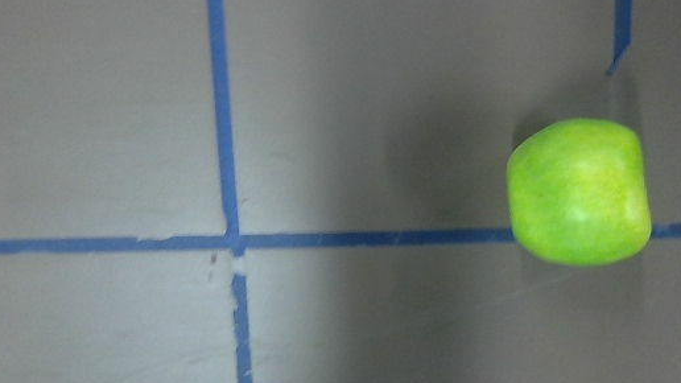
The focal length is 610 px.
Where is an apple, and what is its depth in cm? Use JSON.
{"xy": [577, 176], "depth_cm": 32.0}
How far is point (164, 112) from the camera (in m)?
0.384
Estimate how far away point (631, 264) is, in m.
0.388
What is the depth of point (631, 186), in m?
0.318
